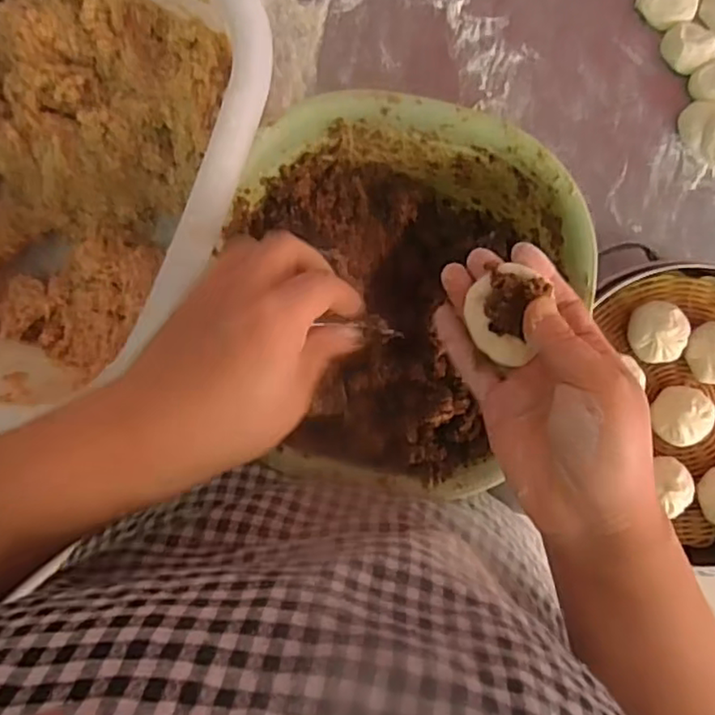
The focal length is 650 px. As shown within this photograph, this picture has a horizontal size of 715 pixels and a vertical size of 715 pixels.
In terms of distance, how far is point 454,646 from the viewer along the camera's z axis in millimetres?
229

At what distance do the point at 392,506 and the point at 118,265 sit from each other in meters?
0.241

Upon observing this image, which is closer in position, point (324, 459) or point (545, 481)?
point (545, 481)

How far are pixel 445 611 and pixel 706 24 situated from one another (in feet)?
1.522

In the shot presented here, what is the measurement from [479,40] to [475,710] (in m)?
0.439

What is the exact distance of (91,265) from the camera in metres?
0.442

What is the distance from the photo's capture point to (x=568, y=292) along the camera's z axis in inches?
13.38

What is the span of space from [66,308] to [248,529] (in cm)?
22.6

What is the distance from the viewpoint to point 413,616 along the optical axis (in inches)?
9.56

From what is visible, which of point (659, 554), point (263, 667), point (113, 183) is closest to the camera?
point (263, 667)

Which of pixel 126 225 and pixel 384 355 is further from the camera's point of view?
pixel 126 225

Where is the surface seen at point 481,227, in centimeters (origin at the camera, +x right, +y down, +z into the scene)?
(9.0, -9.6, 45.5)

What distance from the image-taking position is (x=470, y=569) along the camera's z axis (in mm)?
292

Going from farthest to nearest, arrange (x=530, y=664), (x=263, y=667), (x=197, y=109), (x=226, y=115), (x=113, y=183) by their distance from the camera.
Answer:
(x=113, y=183), (x=197, y=109), (x=226, y=115), (x=530, y=664), (x=263, y=667)

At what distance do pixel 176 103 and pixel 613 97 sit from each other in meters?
0.315

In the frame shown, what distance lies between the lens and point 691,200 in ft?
1.515

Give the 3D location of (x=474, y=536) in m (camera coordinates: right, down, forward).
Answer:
(0.067, 0.097, 0.369)

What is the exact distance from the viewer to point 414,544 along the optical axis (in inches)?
11.35

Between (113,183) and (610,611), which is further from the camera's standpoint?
(113,183)

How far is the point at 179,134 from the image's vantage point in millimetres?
404

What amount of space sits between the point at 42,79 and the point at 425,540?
351 mm

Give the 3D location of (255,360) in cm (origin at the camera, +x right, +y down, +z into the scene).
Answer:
(-4.2, 0.0, 27.9)

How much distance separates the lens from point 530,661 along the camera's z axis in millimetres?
231
